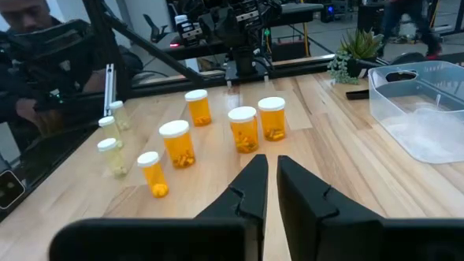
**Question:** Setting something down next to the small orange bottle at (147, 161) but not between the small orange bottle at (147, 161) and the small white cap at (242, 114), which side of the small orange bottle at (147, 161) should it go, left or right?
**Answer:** left

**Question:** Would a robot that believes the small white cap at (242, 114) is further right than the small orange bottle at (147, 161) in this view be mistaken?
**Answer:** no

